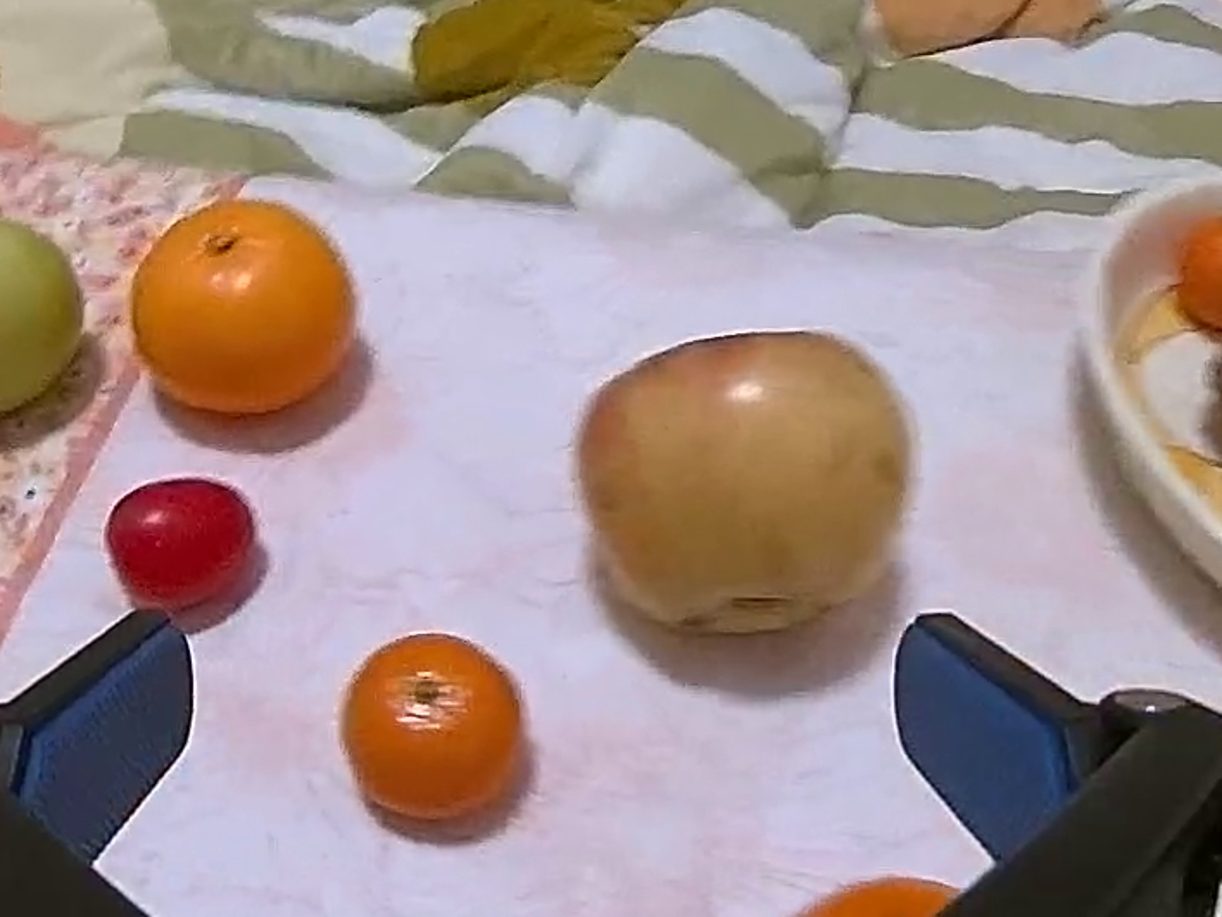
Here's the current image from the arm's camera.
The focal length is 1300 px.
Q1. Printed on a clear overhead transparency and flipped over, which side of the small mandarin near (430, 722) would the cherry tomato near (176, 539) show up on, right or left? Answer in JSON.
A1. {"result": "right"}

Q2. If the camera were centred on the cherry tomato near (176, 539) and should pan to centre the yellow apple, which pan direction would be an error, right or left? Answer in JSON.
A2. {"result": "left"}

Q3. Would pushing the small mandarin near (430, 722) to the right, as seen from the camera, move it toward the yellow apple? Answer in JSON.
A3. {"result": "yes"}

